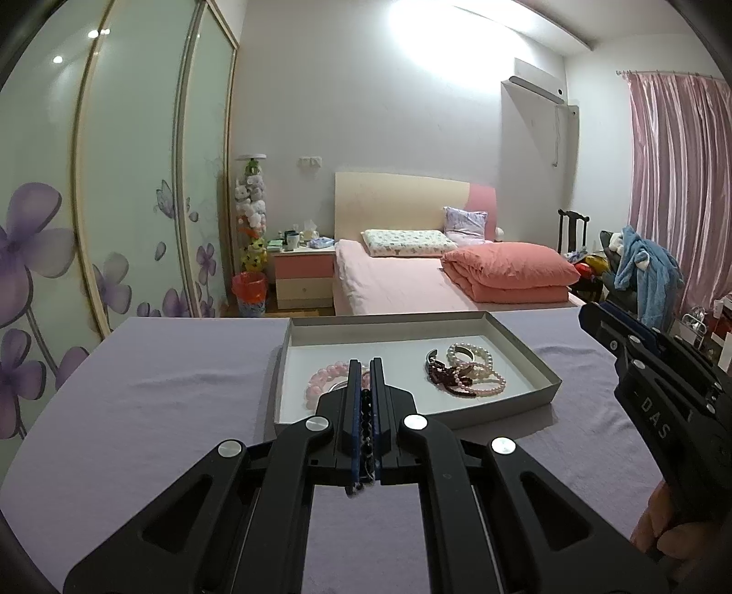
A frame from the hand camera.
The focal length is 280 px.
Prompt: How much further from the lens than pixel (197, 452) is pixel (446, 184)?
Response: 1.987 meters

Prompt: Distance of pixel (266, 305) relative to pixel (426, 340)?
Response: 1.891 meters

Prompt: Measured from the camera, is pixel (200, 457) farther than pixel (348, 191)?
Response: no

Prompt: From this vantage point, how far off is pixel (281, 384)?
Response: 0.294 meters

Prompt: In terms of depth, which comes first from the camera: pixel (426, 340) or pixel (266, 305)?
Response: pixel (426, 340)

